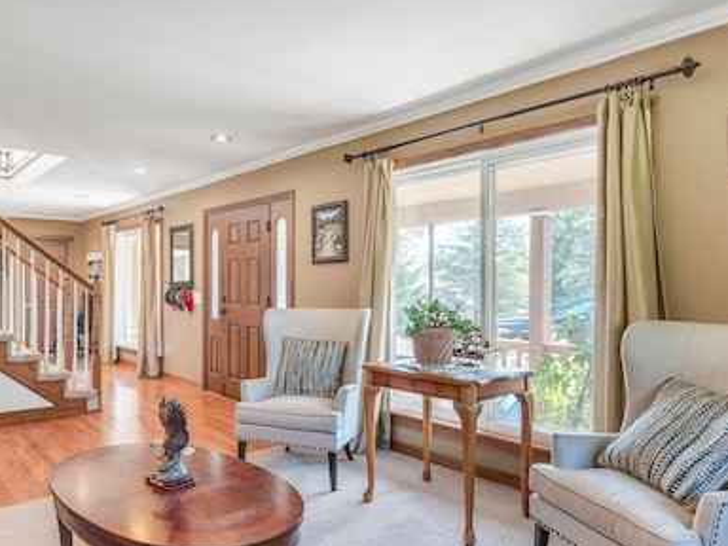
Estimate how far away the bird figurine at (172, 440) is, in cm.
199.1
